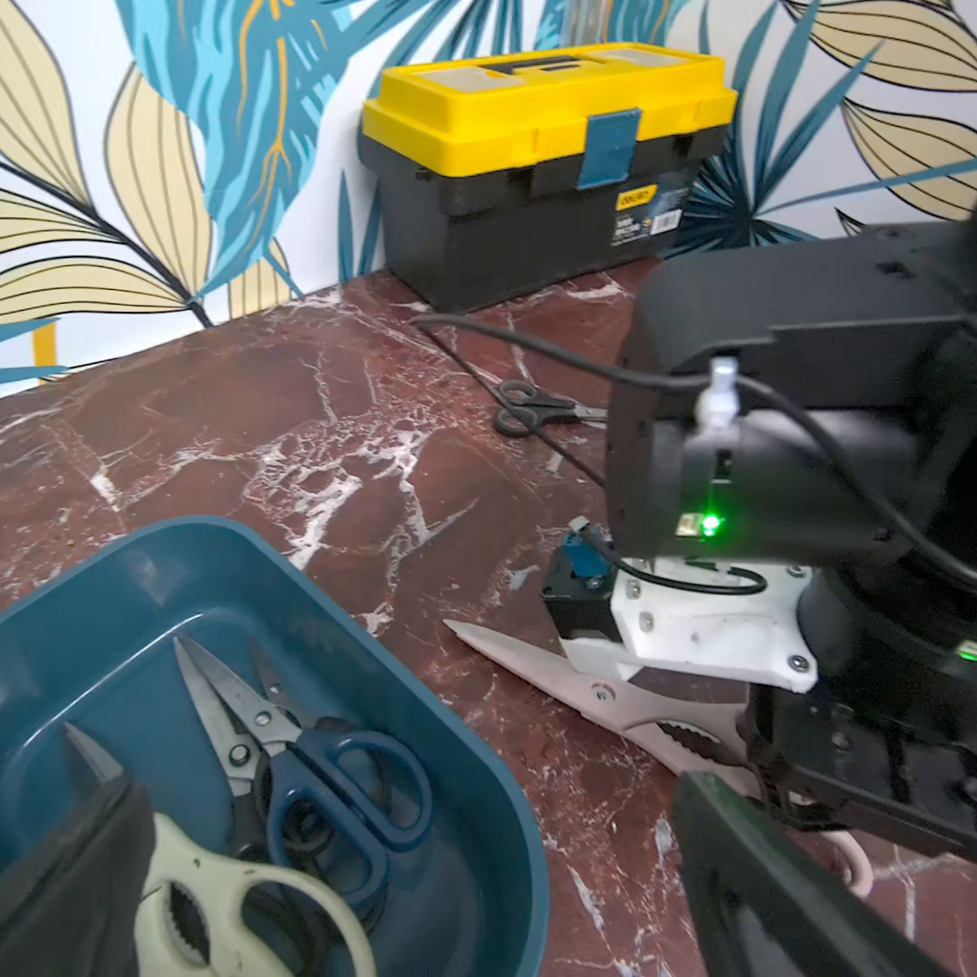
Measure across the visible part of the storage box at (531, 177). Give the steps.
True span ≈ 34.4 cm
Edge pixels: (380, 194), (703, 158)
Span in the image = sqrt((703 - 380)^2 + (194 - 158)^2) = 325 px
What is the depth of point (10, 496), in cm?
39.2
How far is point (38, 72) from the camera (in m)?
0.41
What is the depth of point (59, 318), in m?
0.50
